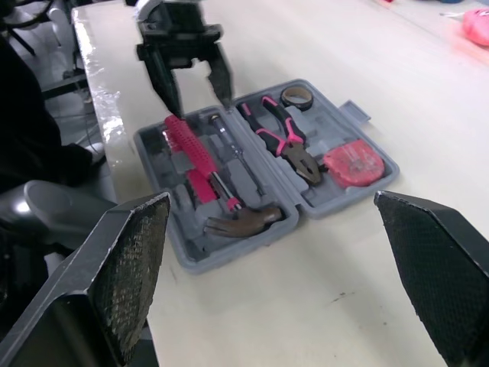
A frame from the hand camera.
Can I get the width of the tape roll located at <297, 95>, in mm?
It measures about 43 mm.

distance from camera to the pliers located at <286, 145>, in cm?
About 33.6 cm from the camera.

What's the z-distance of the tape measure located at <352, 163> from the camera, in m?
It's 0.311 m away.

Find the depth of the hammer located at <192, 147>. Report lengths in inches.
13.1 in from the camera.

